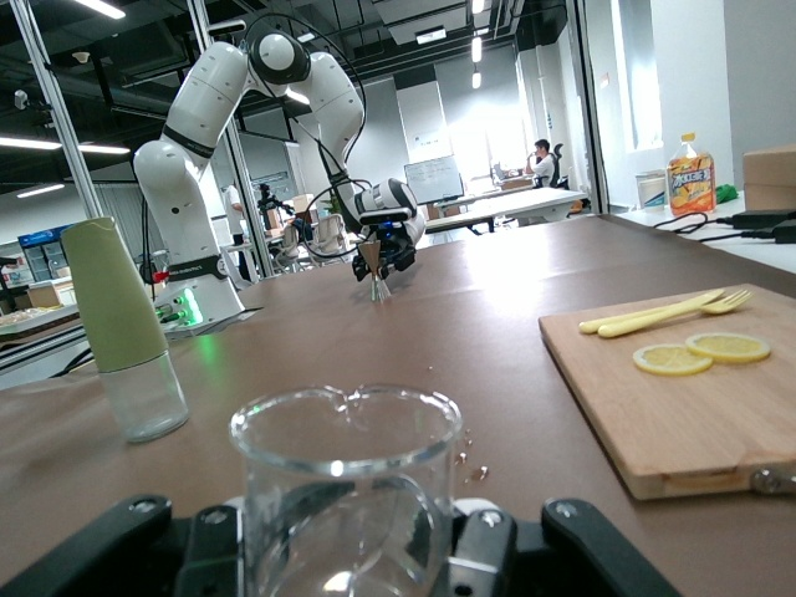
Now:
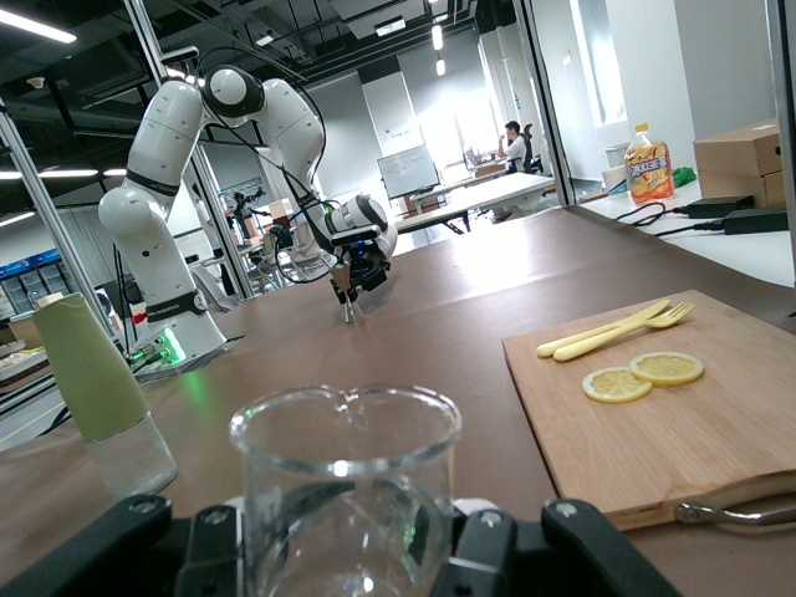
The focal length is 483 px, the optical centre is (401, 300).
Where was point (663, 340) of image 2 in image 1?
[720, 324]
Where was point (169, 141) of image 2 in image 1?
[211, 100]
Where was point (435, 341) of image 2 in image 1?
[464, 319]
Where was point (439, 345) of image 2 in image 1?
[468, 323]
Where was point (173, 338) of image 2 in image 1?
[192, 300]
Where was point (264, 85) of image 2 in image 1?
[311, 56]
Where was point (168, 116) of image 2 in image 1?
[213, 75]
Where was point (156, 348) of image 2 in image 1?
[173, 308]
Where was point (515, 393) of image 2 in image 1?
[553, 366]
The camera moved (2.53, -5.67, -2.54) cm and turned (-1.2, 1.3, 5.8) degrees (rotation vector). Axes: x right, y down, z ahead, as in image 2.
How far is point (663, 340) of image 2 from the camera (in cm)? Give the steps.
Match in image 1: (720, 324)
Lens distortion: small
Without the rotation = (720, 324) rotated by (1.2, -1.3, -5.8) degrees = (705, 282)
Shift in y = 282 - 340 = -58 px
Pixels from centre = 282 - 300 = -18 px
Depth = (focal length * move down - pixels from centre * move ahead) / shift = (483 * (-5.67) - (-18) * (-2.54)) / (-58) = (-2738.61 - 45.72) / (-58) = -2784.33 / (-58) = 48.0 cm
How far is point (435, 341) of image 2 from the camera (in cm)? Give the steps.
Match in image 1: (464, 319)
Lens distortion: small
Without the rotation = (464, 319) rotated by (1.2, -1.3, -5.8) degrees = (454, 303)
Shift in y = 303 - 341 = -38 px
Pixels from centre = 303 - 300 = 3 px
Depth = (focal length * move down - pixels from centre * move ahead) / shift = (483 * (-5.67) - 3 * (-2.54)) / (-38) = (-2738.61 - (-7.62)) / (-38) = -2730.99 / (-38) = 71.9 cm
